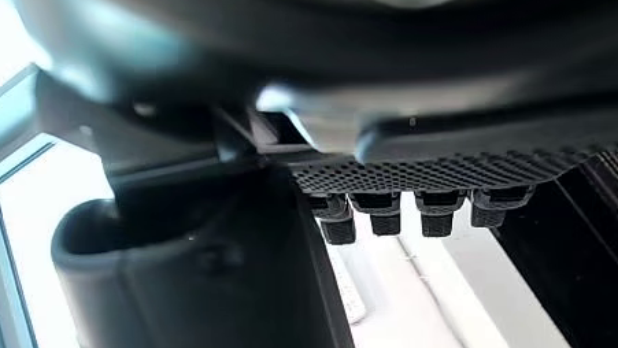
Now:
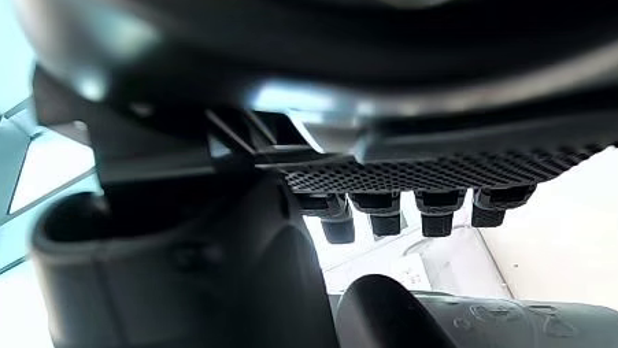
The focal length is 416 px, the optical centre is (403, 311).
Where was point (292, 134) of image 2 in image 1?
on the gripper
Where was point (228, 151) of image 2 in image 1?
on the gripper
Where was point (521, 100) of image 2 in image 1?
on the gripper
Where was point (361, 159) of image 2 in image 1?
on the gripper
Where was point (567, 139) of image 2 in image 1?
on the gripper
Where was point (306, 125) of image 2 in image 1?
on the gripper
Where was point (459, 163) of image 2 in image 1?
on the gripper
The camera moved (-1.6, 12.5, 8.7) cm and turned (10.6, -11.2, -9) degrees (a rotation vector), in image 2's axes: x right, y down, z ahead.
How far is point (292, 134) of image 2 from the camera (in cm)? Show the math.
In image 1: it moves with the camera, so can't triangulate
Estimated depth: about 6.4 cm
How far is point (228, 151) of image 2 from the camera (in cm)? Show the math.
In image 1: it moves with the camera, so can't triangulate
Estimated depth: about 5.5 cm
